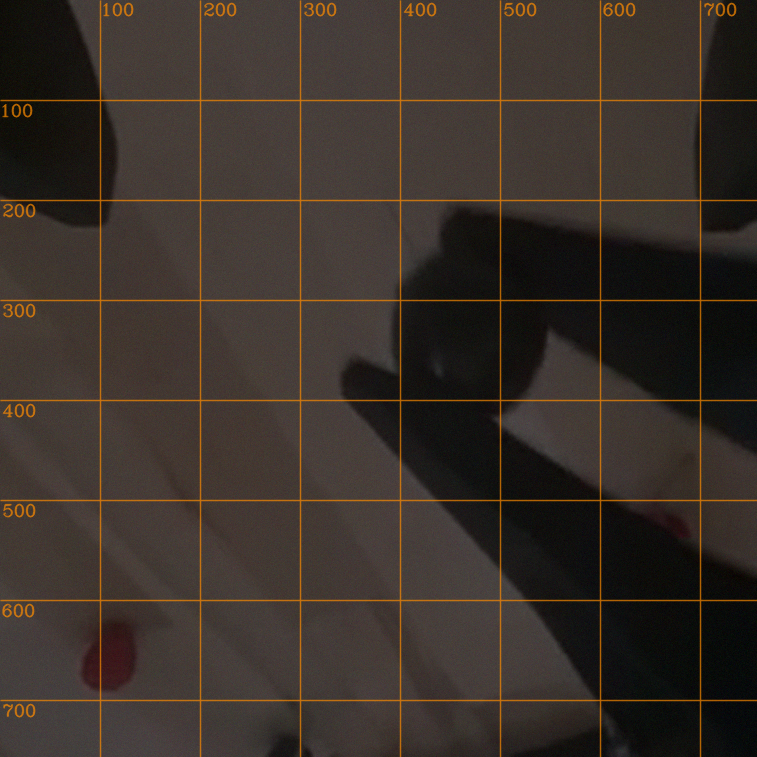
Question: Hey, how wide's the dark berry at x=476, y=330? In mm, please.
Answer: 23 millimeters.

